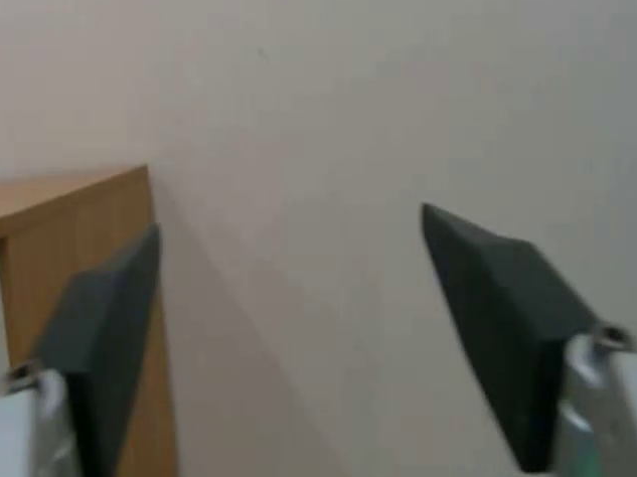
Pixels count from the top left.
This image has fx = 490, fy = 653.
**Question:** What is the distance between the camera and the surface at (278, 41)? Give it in cm.
**Answer:** Roughly 64.7cm.

**Question:** How distant is the surface at (248, 318) from the surface at (325, 369)? Give it in cm.
**Answer:** Roughly 12.4cm.

**Question:** Let me know the depth of the surface at (254, 291). Give it in cm.
**Answer:** Roughly 70.3cm.

**Question:** So how far away from us is the surface at (175, 302) in this picture? Give it in cm.
**Answer:** Roughly 70.9cm.

**Question:** Guess how far the surface at (248, 318) is from the lens. Give it in cm.
**Answer:** Roughly 71.0cm.

**Question:** Could you tell me how far apart the surface at (278, 41) and the surface at (129, 11) really are? Give it in cm.
**Answer:** Roughly 21.2cm.

**Question:** From where this photo was taken, how far away is the surface at (325, 369)? Give it in cm.
**Answer:** Roughly 72.0cm.

**Question:** distance from camera to the surface at (129, 11)? Give it in cm.
**Answer:** Roughly 64.3cm.

